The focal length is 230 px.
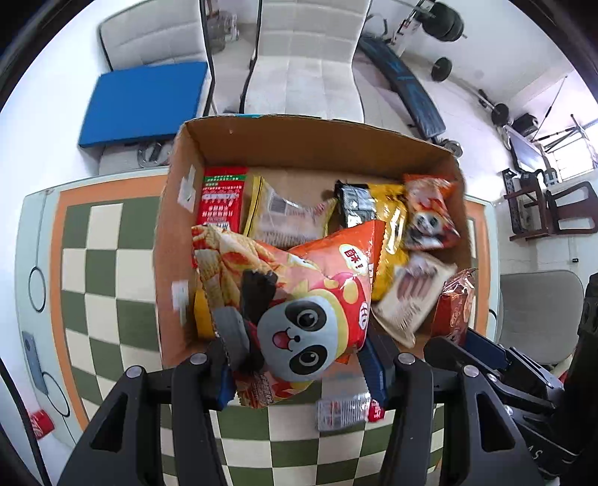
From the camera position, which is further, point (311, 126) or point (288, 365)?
point (311, 126)

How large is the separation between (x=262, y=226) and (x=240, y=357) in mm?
181

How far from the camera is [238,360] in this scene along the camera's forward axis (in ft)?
0.251

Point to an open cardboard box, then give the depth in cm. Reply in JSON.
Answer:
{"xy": [299, 138], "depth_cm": 22.8}

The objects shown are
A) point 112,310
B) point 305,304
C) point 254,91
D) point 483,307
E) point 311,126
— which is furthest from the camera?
point 254,91

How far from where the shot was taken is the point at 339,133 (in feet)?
0.707

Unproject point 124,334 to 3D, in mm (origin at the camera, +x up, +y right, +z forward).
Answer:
(-117, -257, 248)

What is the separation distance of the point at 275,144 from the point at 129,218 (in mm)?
235

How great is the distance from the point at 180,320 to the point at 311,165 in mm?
245

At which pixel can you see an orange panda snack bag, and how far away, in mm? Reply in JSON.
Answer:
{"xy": [299, 299], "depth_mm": 71}

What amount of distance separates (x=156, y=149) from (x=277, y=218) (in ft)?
1.916

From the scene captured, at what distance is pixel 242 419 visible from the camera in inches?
10.25

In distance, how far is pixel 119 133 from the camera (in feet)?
1.472

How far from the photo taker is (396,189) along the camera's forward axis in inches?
11.06

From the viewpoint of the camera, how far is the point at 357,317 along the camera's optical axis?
0.282ft

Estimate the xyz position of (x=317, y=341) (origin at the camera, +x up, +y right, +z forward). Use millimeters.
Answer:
(-30, 6, 75)

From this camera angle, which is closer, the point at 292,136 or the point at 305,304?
the point at 305,304

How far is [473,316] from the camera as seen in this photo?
0.328 meters

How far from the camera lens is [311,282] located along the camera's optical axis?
77 millimetres
